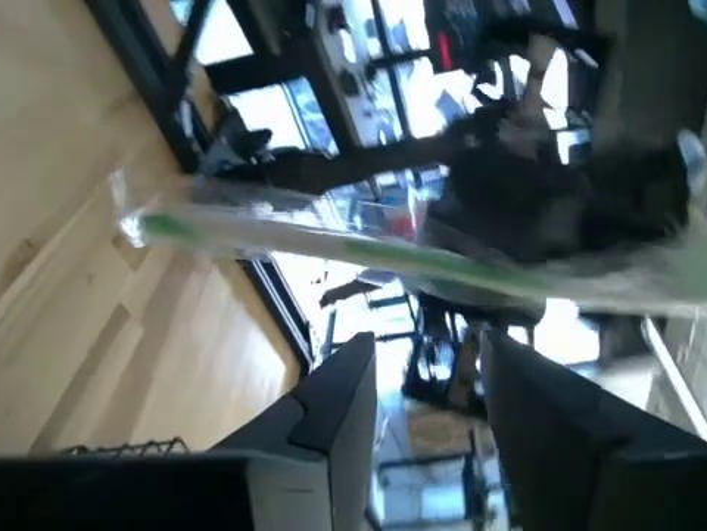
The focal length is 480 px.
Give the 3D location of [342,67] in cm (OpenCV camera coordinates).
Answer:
(-2.1, -40.0, 96.0)

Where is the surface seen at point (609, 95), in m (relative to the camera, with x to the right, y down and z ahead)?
(0.119, -0.080, 0.212)

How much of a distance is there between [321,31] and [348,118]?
17.0 cm

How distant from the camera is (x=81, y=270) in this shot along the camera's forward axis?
0.442 m

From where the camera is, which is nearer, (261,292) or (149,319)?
(149,319)

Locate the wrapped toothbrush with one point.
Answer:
(426, 263)

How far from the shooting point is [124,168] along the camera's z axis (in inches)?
20.35

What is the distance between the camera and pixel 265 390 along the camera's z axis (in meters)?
0.744

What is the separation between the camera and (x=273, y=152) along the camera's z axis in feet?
2.162

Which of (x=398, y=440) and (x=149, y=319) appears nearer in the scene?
(x=149, y=319)

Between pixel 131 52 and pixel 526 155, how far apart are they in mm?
502

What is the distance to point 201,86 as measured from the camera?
680 millimetres

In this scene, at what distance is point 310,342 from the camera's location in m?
0.889

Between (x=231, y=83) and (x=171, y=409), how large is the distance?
645 mm

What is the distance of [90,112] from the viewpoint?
0.485 m

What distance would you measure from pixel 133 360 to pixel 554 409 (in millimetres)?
489

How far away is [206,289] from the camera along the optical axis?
2.074 ft

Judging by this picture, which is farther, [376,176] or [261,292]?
[261,292]
